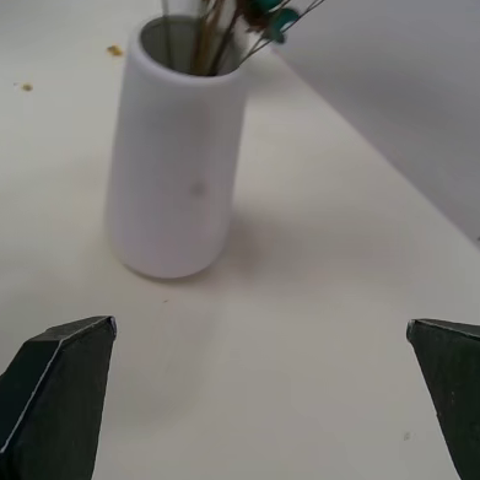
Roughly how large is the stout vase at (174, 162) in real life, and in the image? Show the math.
Physical size ~ 14.2 cm
Edge pixels: (159, 276), (194, 23)
Apparent size = sqrt((194 - 159)**2 + (276 - 23)**2) = 255 px
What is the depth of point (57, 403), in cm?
7.0
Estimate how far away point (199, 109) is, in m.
0.22
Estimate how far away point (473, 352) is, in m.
0.08
